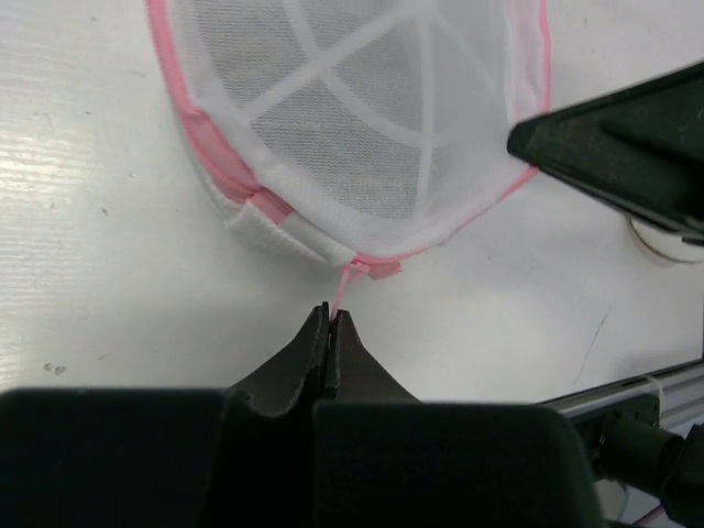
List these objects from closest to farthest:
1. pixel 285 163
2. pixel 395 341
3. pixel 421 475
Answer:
1. pixel 421 475
2. pixel 285 163
3. pixel 395 341

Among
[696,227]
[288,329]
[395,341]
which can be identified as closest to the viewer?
[696,227]

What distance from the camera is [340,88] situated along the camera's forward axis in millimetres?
132

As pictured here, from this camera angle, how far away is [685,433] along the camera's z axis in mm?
544

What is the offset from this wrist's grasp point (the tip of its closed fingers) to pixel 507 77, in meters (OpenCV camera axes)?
(0.069, -0.093, 0.022)

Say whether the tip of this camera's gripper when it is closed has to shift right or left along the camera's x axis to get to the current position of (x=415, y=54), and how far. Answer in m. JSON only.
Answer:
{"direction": "right", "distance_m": 0.027}

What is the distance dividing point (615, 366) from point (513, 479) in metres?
0.524

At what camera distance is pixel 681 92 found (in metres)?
0.162

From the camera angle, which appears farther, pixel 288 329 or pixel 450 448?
pixel 288 329

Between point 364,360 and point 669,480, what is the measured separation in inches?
16.31

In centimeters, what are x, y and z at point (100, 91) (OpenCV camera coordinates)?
(-13.0, -9.1, 22.2)

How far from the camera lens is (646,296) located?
0.491 meters

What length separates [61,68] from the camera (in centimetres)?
21.4

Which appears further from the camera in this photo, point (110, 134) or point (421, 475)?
point (110, 134)

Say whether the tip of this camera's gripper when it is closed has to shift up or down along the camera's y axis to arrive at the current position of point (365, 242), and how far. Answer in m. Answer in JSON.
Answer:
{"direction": "up", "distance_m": 0.025}

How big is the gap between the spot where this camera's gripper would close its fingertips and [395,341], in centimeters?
17.9

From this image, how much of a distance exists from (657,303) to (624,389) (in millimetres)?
119

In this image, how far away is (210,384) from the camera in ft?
0.836

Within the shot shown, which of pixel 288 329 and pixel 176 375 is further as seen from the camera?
pixel 288 329

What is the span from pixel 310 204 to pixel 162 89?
0.527 feet

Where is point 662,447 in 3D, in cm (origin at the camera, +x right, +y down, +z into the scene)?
(28.4, 16.4, 38.7)

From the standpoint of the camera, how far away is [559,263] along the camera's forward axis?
0.412m

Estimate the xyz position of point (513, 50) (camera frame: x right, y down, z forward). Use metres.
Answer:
(0.066, -0.087, 0.172)

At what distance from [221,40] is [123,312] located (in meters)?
0.165

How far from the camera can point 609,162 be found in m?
0.172

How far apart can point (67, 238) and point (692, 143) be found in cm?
28.1

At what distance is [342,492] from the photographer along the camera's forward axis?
0.096 feet
